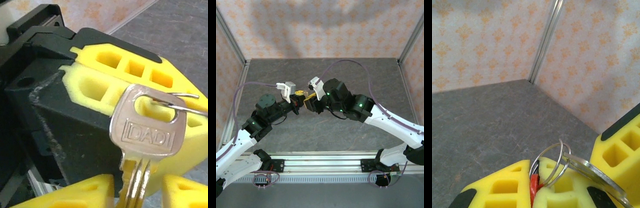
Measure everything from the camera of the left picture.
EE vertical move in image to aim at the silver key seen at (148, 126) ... up
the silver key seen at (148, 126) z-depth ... 8 cm
